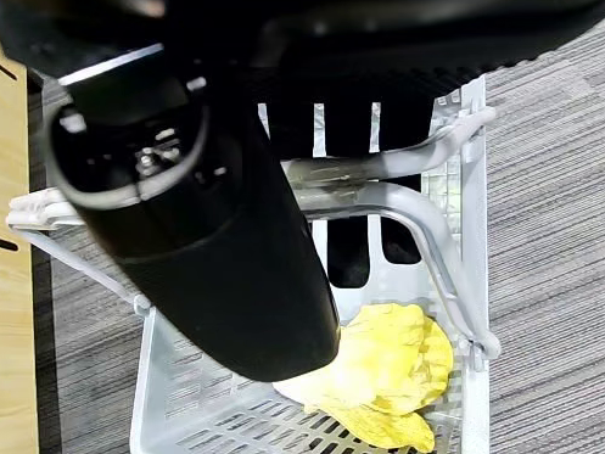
Q1. What's the camera depth reading for point (432, 211)?
a: 0.096 m b: 0.183 m
A1. a

Q2. Which has the larger depth value, point (239, 453) or point (511, 452)?
a: point (511, 452) b: point (239, 453)
A2. a

Q3. How far apart, point to point, are point (10, 218) and point (205, 263)?
a: 0.079 m b: 0.041 m c: 0.153 m d: 0.297 m
A3. c

